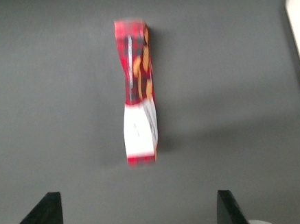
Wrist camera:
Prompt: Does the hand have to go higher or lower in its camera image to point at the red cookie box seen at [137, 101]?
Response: Up.

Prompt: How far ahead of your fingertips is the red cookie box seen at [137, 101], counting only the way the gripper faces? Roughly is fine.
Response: About 9 inches.

